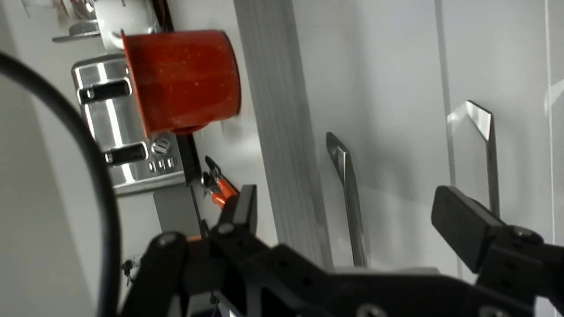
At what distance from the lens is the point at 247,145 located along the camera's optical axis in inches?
11.51

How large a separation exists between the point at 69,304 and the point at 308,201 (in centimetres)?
78.7

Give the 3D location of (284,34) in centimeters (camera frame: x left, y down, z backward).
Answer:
(-0.1, -10.1, -26.0)

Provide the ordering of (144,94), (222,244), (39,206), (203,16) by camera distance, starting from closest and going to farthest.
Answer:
1. (222,244)
2. (144,94)
3. (203,16)
4. (39,206)

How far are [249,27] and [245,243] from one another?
193mm

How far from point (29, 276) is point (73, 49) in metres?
0.536

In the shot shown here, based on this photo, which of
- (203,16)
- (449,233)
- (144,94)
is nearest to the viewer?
(449,233)

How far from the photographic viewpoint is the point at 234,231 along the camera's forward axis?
11.4cm

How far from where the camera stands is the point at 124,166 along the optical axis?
571 millimetres

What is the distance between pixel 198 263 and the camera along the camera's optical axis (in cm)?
10.8

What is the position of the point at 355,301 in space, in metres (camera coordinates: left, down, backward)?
(-0.017, 0.033, -0.074)

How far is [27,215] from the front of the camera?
0.740m

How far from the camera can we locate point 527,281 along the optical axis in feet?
0.280

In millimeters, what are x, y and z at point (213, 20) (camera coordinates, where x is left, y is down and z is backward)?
(66, -131, -304)

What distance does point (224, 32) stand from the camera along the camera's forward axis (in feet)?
0.920

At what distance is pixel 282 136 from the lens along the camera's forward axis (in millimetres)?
266

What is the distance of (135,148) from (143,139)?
0.069ft

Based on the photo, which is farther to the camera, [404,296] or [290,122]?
[290,122]

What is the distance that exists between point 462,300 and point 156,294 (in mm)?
80

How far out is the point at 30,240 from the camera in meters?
0.740

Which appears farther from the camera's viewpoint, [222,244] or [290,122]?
[290,122]

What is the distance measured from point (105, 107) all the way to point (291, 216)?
45.1 centimetres

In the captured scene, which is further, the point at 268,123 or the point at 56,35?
the point at 56,35
